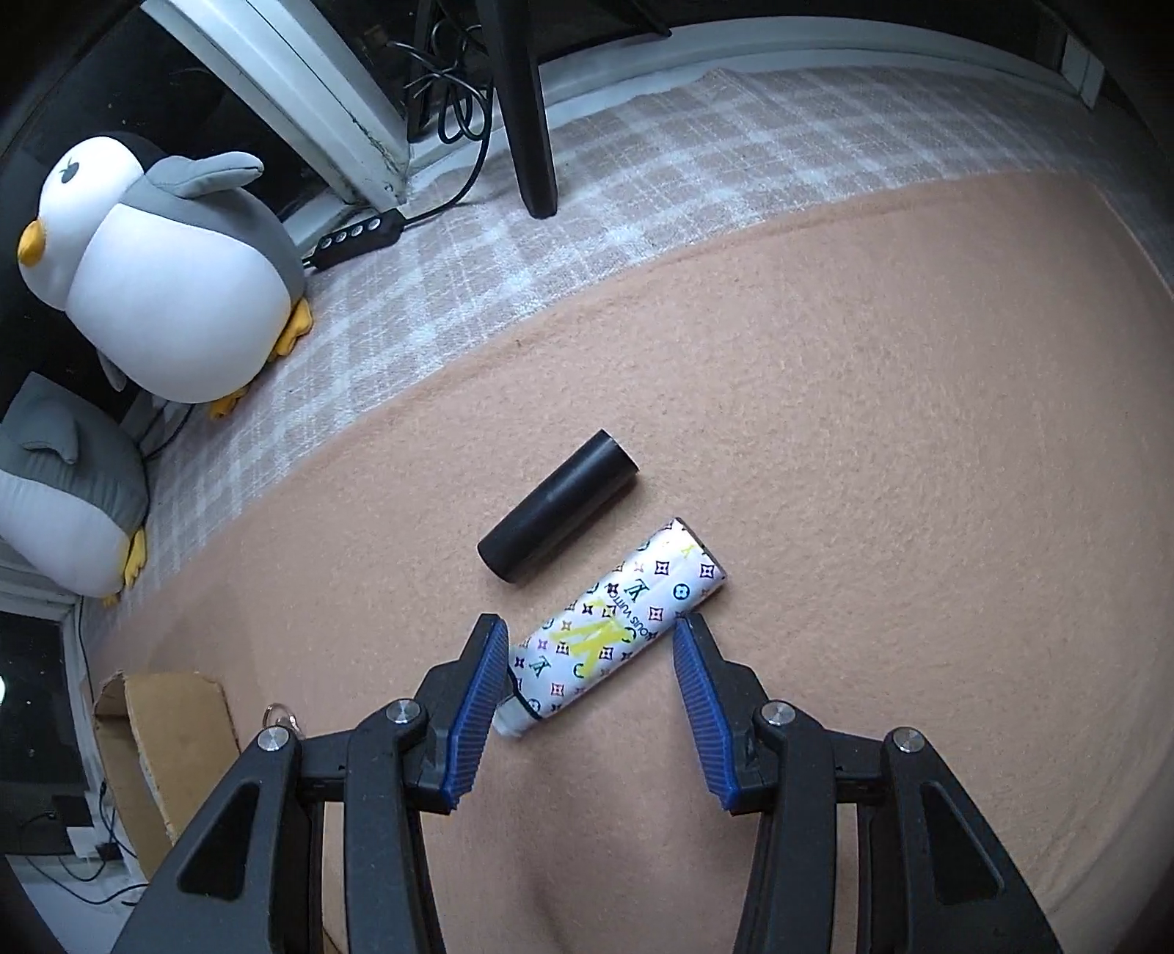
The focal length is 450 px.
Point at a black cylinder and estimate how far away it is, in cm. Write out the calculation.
Pixel: (596, 472)
Edges: (490, 569), (621, 448)
Size in pixels = sqrt((621 - 490)**2 + (569 - 448)**2) = 178 px
True size ~ 5.1 cm
Distance from the camera = focal length * true size / size in pixels = 450 * 5.1 / 178 = 12.9 cm
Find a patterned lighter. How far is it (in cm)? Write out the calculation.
Pixel: (662, 581)
Edges: (572, 603), (621, 664)
Size in pixels = sqrt((621 - 572)**2 + (664 - 603)**2) = 78 px
True size ~ 2.2 cm
Distance from the camera = focal length * true size / size in pixels = 450 * 2.2 / 78 = 12.7 cm
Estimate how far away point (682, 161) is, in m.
0.165
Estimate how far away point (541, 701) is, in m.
0.122
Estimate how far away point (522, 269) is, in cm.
17.2
